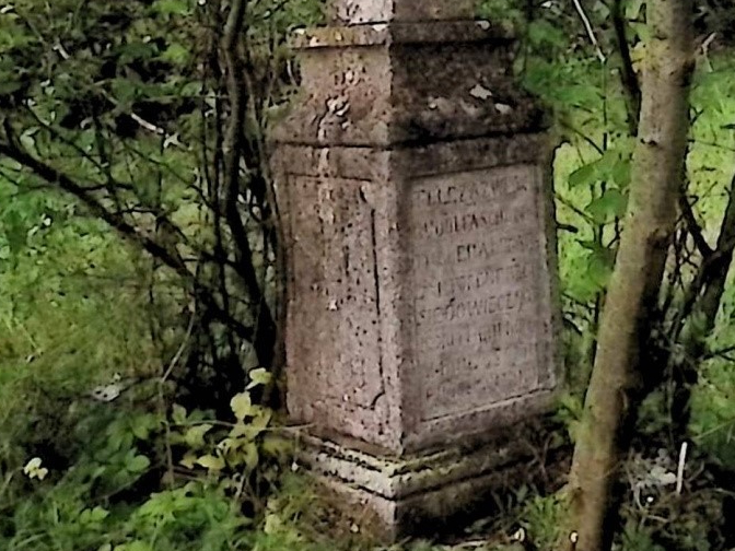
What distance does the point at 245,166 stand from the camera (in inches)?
147

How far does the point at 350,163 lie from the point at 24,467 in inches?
47.7

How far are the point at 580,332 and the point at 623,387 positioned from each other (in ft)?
4.97

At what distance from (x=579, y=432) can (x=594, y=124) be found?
1423 mm

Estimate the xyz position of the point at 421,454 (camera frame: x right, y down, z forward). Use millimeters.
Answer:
(132, 436, 3172)

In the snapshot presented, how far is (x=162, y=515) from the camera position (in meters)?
3.16

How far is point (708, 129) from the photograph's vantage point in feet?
15.6

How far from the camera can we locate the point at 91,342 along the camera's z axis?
390 cm

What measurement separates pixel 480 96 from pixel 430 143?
9.2 inches

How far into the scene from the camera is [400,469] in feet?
10.2

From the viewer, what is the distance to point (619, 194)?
269 cm

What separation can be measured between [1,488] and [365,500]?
0.98m

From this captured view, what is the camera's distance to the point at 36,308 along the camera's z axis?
433 cm

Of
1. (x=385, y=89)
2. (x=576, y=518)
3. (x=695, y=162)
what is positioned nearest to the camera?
(x=576, y=518)

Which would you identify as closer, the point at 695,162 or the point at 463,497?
the point at 463,497

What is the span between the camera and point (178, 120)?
3.80 meters

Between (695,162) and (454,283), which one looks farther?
(695,162)

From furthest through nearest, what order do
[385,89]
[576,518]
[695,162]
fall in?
[695,162] → [385,89] → [576,518]

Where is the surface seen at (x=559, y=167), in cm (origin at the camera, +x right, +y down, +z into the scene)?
(88, -49, 595)

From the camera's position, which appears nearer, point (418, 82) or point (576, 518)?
point (576, 518)

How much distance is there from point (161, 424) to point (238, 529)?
0.45 metres

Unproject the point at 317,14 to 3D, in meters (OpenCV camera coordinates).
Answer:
(-0.14, -0.76, 3.78)

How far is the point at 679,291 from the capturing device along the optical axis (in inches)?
150
